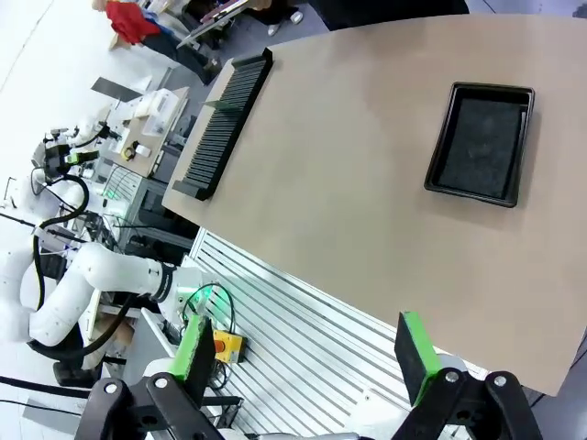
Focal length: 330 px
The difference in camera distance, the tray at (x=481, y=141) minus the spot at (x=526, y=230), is 6.2 cm.
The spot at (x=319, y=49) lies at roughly 76.1 cm from the camera.
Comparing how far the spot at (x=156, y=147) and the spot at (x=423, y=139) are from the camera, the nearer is the spot at (x=423, y=139).
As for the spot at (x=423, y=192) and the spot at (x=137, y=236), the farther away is the spot at (x=137, y=236).
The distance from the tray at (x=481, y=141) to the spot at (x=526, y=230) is 14.6 cm.
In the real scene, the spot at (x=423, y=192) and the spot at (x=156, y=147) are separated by 176.7 cm, point to point.
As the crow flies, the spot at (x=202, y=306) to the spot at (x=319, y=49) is 83.1 cm.
